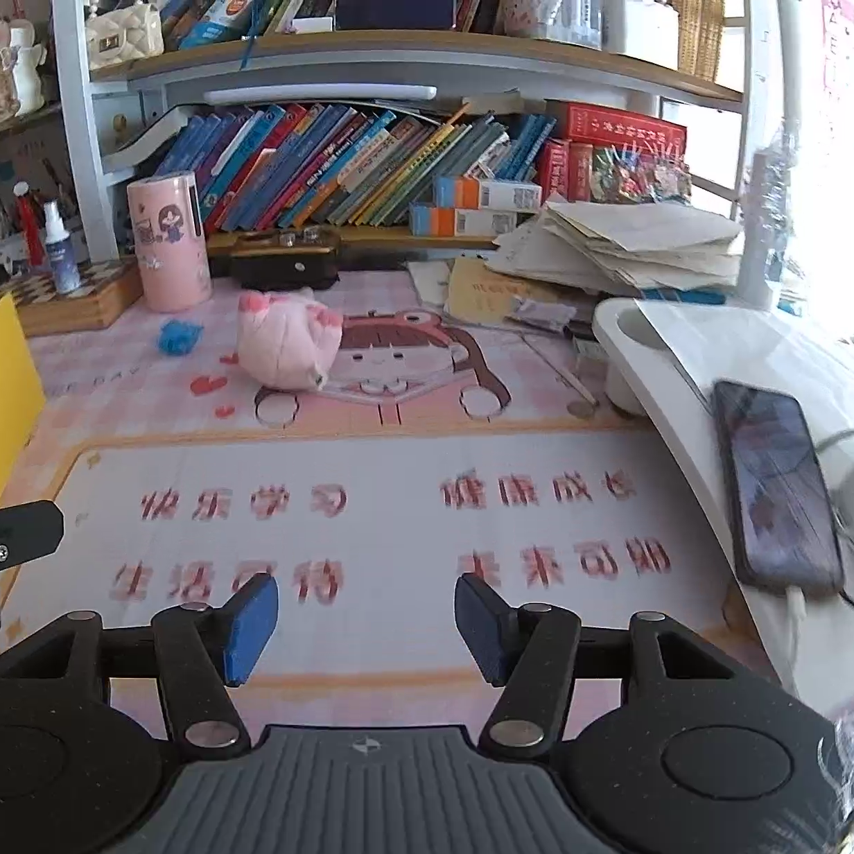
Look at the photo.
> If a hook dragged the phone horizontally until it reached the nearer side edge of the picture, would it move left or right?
right
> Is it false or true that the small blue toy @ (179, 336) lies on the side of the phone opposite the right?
true
